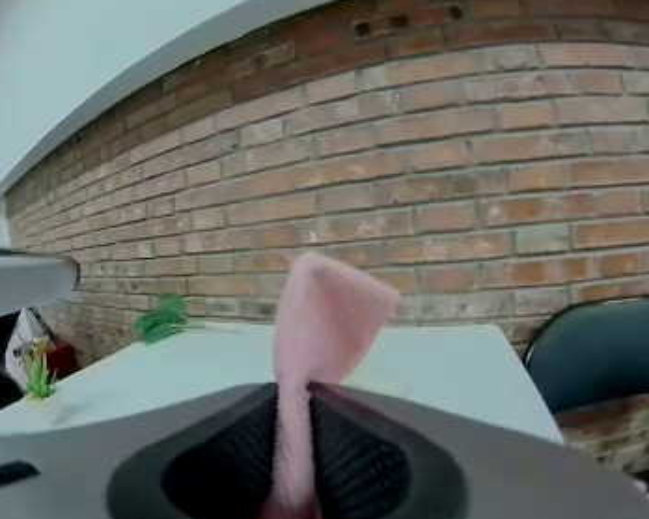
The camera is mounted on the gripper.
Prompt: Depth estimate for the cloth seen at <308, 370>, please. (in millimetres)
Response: Roughly 107 mm from the viewpoint.

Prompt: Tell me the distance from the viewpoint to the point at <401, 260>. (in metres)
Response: The camera is 0.555 m from the point at <401, 260>.

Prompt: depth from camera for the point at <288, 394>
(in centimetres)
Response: Its depth is about 9.8 cm.

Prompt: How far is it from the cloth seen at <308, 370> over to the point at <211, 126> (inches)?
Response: Somewhere around 27.4 in.

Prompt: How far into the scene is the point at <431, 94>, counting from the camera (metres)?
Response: The camera is 0.476 m from the point at <431, 94>.

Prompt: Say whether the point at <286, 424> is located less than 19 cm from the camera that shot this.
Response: Yep.

